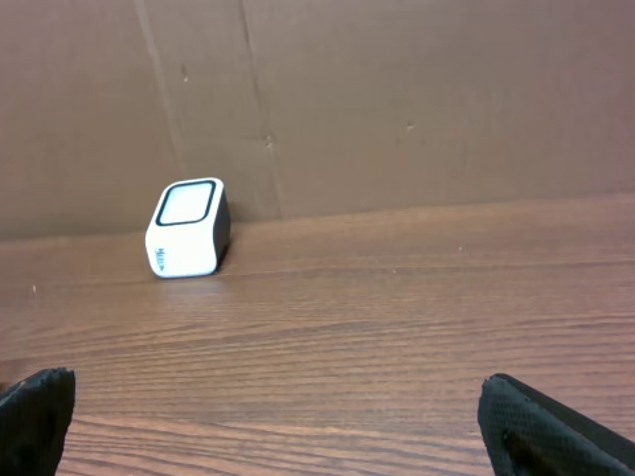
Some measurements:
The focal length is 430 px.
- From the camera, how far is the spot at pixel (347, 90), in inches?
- Roughly 22.3 inches.
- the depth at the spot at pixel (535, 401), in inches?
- About 3.2 inches from the camera.
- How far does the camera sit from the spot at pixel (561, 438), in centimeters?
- 7.3 centimeters or so.
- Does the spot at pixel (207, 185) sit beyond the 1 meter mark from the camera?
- no
